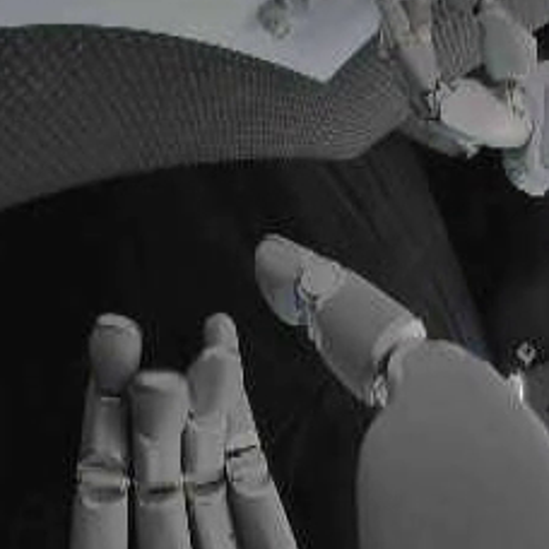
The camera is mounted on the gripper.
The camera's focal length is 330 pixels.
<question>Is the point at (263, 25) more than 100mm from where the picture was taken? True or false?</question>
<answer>True</answer>
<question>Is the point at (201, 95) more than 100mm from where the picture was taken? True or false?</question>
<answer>True</answer>
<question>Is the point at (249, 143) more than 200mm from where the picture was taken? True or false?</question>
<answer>True</answer>
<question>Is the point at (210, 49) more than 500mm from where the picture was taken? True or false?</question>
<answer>False</answer>
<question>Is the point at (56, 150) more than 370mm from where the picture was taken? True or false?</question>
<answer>False</answer>
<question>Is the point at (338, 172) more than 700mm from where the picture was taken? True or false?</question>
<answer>True</answer>
